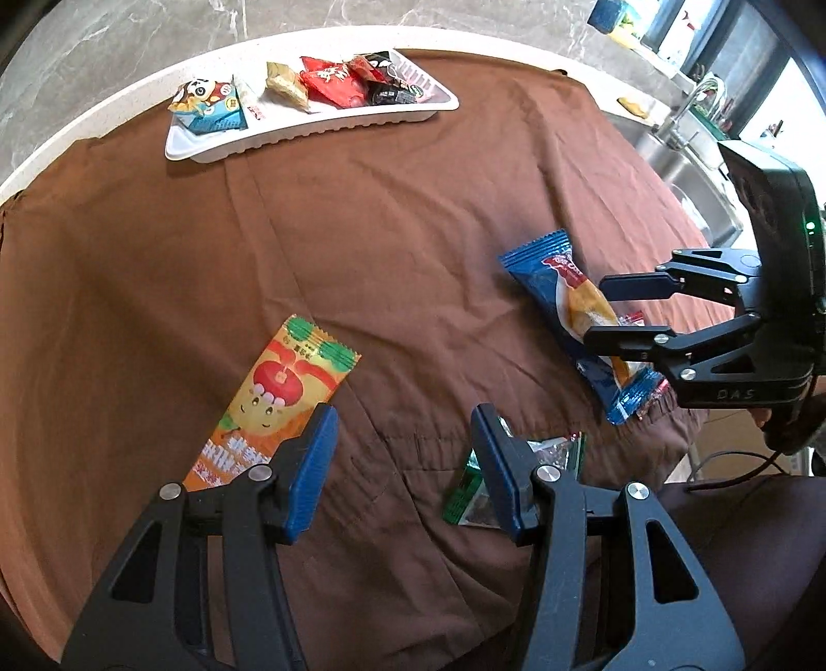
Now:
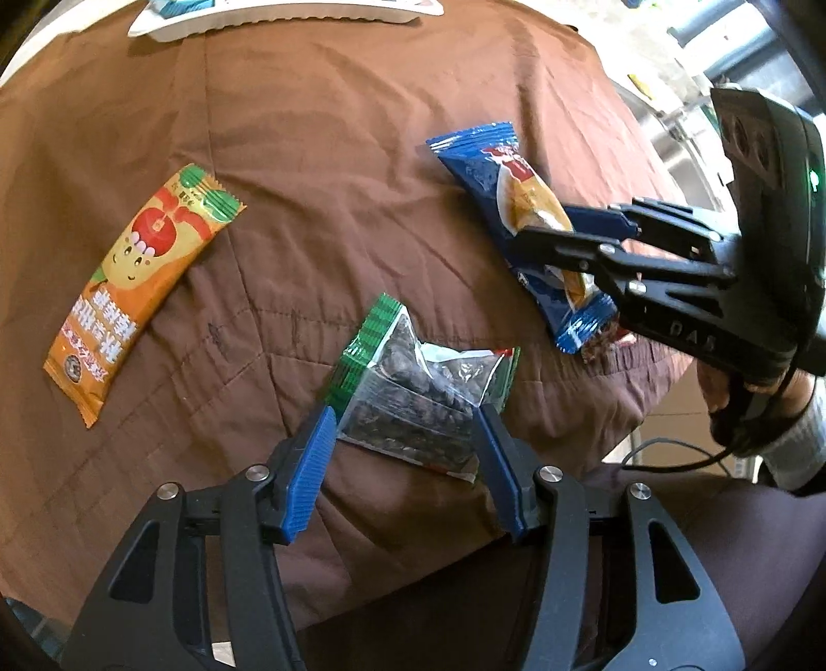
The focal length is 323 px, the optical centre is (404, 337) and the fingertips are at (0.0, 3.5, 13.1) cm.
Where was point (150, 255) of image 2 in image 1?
[280, 405]
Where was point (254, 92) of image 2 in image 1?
[321, 228]
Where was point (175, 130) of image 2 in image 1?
[259, 275]
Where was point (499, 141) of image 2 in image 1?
[556, 250]
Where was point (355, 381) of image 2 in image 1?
[478, 484]
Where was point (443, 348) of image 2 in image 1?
[530, 442]
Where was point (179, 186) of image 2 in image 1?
[291, 339]
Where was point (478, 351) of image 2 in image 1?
[555, 439]
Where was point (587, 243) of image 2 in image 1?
[645, 335]
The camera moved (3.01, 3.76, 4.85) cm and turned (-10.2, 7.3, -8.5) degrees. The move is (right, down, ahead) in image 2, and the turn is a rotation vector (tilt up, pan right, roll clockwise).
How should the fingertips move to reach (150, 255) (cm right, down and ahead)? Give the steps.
Match in image 1: (280, 405)
Lens distortion: too large to triangulate
Depth ≈ 11.7 cm
Right of the camera ≈ -12.3 cm
Down from the camera ≈ -4.0 cm
From the fingertips = (right, down, depth) − fingertips = (-12.3, -4.0, 11.7) − (0.0, 3.5, 13.1) = (-12.3, -7.5, -1.4) cm
If I closed now, would that point be between the fingertips? no
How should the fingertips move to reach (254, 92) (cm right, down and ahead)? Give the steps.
Match in image 1: (321, 228)
Lens distortion: too large to triangulate
Depth ≈ 16.4 cm
Right of the camera ≈ -10.8 cm
Down from the camera ≈ -17.6 cm
From the fingertips = (right, down, depth) − fingertips = (-10.8, -17.6, 16.4) − (0.0, 3.5, 13.1) = (-10.8, -21.1, 3.3) cm
If I closed now, would that point be between the fingertips? no
